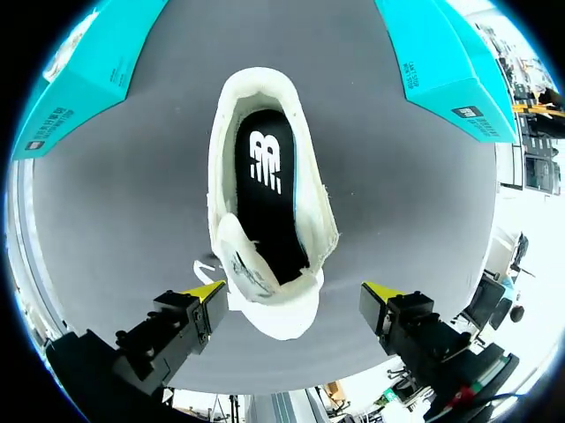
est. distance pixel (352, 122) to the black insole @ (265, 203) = 0.15m
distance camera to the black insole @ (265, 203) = 0.17m
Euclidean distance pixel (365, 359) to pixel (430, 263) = 0.29m
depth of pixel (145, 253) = 0.19m
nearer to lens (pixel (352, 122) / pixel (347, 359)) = pixel (352, 122)
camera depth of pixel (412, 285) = 0.31m
